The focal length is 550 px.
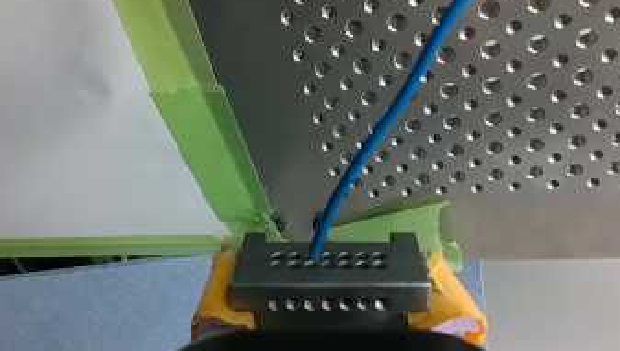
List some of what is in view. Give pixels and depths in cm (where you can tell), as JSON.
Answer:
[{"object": "green tape", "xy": [192, 96], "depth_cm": 31.3}, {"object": "blue cable", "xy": [403, 96]}]

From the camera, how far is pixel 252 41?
0.280m

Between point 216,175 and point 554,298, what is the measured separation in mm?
363

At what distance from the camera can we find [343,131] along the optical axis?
31.4 centimetres

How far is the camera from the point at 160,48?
29.5 cm

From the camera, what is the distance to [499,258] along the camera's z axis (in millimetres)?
363

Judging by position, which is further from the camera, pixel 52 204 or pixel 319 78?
pixel 52 204

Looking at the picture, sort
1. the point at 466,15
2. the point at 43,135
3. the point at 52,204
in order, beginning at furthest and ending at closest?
the point at 52,204 > the point at 43,135 > the point at 466,15

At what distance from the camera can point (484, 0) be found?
24.5 centimetres

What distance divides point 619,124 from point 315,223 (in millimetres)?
190

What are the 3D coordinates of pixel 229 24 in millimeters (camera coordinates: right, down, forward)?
(-40, -74, 276)

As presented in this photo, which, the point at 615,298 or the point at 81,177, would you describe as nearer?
the point at 81,177

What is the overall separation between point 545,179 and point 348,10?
0.147 m

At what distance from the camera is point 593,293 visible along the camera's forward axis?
51.8cm

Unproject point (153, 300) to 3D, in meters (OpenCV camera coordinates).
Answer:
(-0.130, 0.104, 0.461)

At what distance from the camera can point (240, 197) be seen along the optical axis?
1.202 ft

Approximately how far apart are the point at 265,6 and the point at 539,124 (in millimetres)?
150

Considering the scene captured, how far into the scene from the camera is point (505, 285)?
528 millimetres
